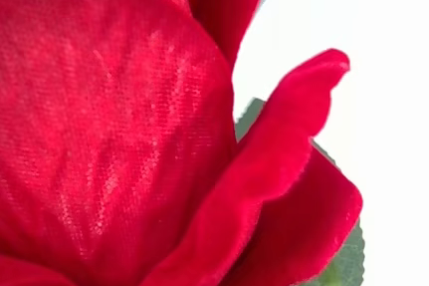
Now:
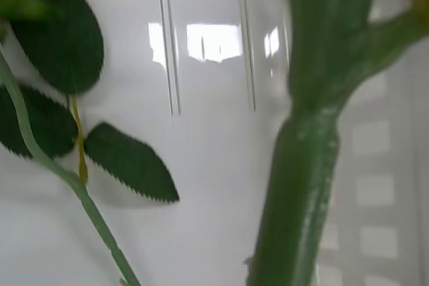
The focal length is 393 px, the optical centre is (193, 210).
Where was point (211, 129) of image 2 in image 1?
out of view
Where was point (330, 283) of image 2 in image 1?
out of view
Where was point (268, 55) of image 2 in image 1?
out of view
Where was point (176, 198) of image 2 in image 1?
out of view
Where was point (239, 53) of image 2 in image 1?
out of view
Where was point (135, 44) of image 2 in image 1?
out of view
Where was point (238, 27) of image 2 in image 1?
out of view
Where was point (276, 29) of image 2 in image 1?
out of view
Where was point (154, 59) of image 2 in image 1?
out of view
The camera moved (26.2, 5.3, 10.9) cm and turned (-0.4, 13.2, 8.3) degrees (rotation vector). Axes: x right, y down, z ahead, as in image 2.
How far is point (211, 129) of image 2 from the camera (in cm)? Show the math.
In image 1: out of view, so can't triangulate
Estimated depth ≈ 22.8 cm
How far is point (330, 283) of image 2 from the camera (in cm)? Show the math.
In image 1: out of view, so can't triangulate
Estimated depth ≈ 21.6 cm
